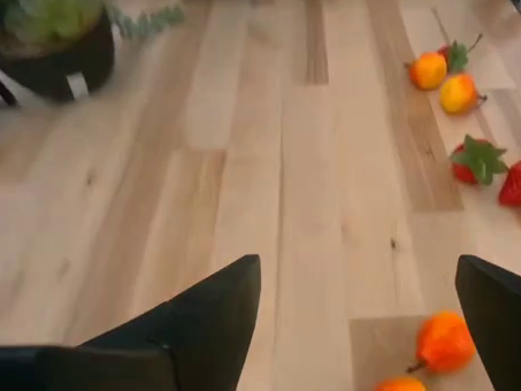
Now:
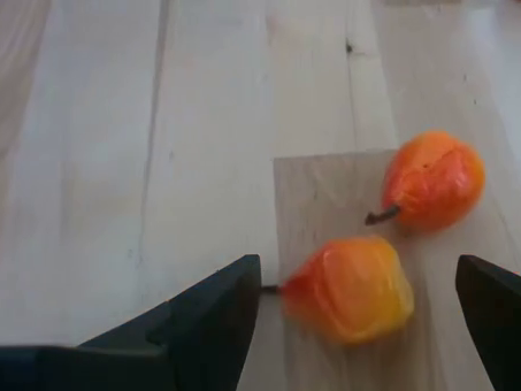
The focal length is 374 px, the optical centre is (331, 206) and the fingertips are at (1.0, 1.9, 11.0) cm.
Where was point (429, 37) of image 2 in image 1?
[444, 236]
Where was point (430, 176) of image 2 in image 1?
[443, 342]
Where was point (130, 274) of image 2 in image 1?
out of view
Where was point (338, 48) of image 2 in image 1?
[386, 245]
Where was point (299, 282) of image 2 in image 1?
out of view
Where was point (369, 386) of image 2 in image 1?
out of view
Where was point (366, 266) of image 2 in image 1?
out of view
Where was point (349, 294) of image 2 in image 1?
out of view
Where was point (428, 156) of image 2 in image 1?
[441, 330]
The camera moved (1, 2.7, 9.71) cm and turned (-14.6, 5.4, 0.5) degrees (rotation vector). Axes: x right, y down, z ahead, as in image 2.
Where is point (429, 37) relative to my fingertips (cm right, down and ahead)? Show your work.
Match in image 1: (444, 236)
Lens distortion: small
Without the rotation = (444, 236) rotated by (14.6, -5.4, -0.5) degrees = (407, 139)
Shift in y = 139 - 37 = 102 px
Pixels from centre = 139 - 206 = -67 px
Depth = (focal length × move down - pixels from centre × move ahead) / shift = (374 × 2.7 - (-67) × 9.71) / 102 = (1009.8 - (-650.57)) / 102 = 1660.37 / 102 = 16.3 cm
Right of the camera = (x - centre x) × depth / focal length = (429 - 331) × 16.3 / 374 = 4.3 cm
Down from the camera = (y - centre y) × depth / focal length = (37 - 206) × 16.3 / 374 = -7.4 cm
From the fingertips = (right, down, depth) - fingertips = (4.3, -7.4, 16.3) - (1.0, 1.9, 11.0) = (3.3, -9.3, 5.3) cm
Is that point where the fingertips would close? no
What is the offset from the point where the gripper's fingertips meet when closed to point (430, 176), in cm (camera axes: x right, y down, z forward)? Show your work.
Match in image 1: (443, 342)
Lens distortion: small
Without the rotation = (443, 342) rotated by (14.6, -5.4, -0.5) degrees = (401, 239)
Shift in y = 239 - 176 = 63 px
Pixels from centre = 239 - 206 = 33 px
Depth = (focal length × move down - pixels from centre × move ahead) / shift = (374 × 2.7 - 33 × 9.71) / 63 = (1009.8 - 320.43) / 63 = 689.37 / 63 = 10.9 cm
Right of the camera = (x - centre x) × depth / focal length = (430 - 331) × 10.9 / 374 = 2.9 cm
Down from the camera = (y - centre y) × depth / focal length = (176 - 206) × 10.9 / 374 = -0.9 cm
From the fingertips = (right, down, depth) - fingertips = (2.9, -0.9, 10.9) - (1.0, 1.9, 11.0) = (1.9, -2.8, -0.1) cm
Is that point where the fingertips would close? no
